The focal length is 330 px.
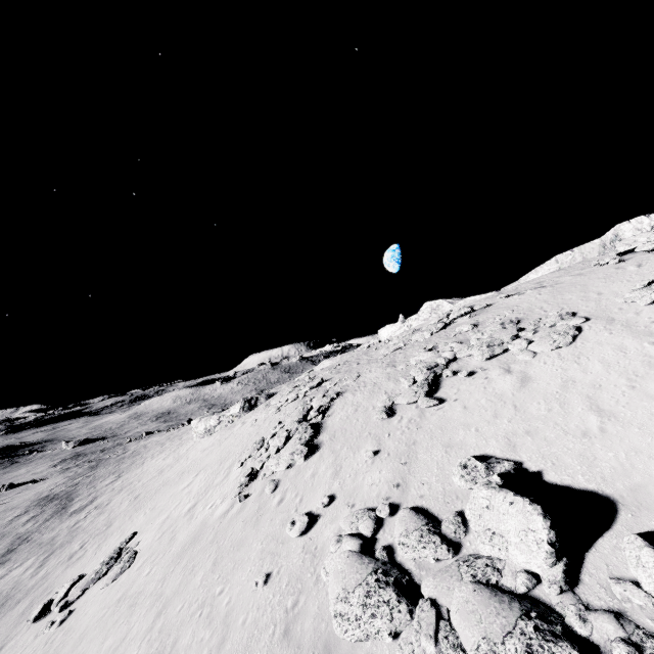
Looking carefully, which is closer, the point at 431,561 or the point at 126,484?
the point at 431,561

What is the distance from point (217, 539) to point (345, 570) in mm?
7994

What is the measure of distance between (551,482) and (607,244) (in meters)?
24.9

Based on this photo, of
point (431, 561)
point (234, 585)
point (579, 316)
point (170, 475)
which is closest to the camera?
point (431, 561)

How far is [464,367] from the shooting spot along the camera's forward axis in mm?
16672

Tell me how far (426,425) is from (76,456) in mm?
93573

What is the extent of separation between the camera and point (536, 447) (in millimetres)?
10367

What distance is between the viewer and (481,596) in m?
7.18

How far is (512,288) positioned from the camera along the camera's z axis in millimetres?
25188

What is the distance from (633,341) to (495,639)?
11413 millimetres

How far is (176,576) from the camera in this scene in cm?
1383

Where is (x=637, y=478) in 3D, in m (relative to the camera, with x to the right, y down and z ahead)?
(7.77, 3.80, 8.19)

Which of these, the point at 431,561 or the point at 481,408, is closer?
the point at 431,561

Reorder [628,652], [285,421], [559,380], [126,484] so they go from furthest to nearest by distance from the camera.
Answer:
[126,484]
[285,421]
[559,380]
[628,652]

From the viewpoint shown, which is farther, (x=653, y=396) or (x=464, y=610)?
(x=653, y=396)

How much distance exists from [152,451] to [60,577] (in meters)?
30.7

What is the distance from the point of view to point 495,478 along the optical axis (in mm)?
9195

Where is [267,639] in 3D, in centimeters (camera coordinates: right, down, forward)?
(-165, 862, 903)

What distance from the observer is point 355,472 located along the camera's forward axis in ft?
44.1

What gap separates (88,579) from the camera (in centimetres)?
1723

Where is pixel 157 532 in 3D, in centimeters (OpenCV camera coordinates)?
(-975, 1188, 1886)

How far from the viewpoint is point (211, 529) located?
15.6 metres

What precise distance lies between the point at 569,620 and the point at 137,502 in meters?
30.1
